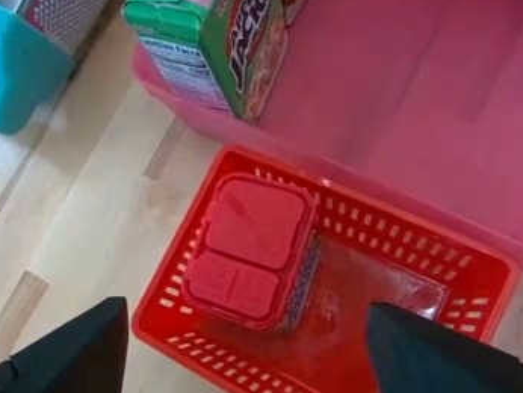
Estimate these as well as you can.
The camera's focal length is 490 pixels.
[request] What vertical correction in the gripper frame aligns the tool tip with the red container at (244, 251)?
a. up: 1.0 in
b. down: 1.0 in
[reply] b. down: 1.0 in
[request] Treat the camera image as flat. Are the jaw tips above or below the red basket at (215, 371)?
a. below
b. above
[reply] b. above
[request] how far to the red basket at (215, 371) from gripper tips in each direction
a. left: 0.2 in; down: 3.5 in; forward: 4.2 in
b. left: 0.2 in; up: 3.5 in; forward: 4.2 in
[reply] a. left: 0.2 in; down: 3.5 in; forward: 4.2 in
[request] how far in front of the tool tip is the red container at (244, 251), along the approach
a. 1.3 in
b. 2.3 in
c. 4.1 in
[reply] c. 4.1 in
